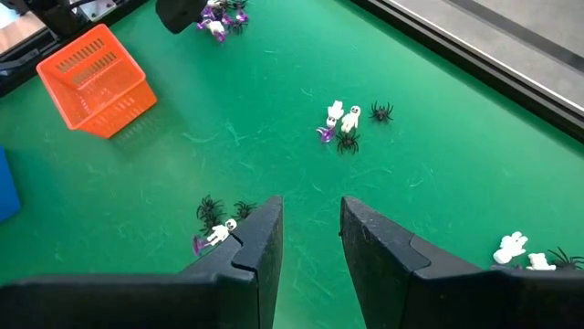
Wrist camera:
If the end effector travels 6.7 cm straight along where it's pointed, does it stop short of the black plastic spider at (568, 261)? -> yes
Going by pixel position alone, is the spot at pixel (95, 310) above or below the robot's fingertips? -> Below.
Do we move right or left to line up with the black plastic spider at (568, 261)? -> Right.
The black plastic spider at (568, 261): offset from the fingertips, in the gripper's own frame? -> Right by 24.7 cm, down by 12.5 cm and forward by 12.7 cm.
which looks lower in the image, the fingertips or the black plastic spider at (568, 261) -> The black plastic spider at (568, 261).
